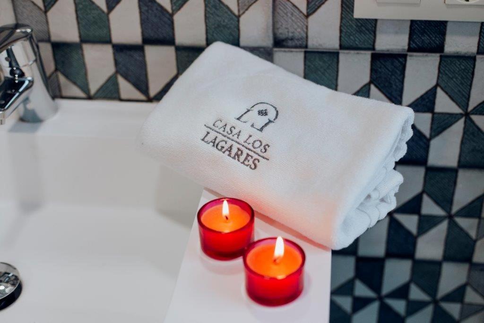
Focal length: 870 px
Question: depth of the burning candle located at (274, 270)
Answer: Approximately 70.8 cm.

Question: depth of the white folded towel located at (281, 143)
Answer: Approximately 76.8 cm.

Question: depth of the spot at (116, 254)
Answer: Approximately 87.5 cm.

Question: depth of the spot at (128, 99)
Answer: Approximately 95.1 cm.

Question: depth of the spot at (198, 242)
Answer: Approximately 75.6 cm.

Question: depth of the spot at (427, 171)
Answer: Approximately 93.4 cm.

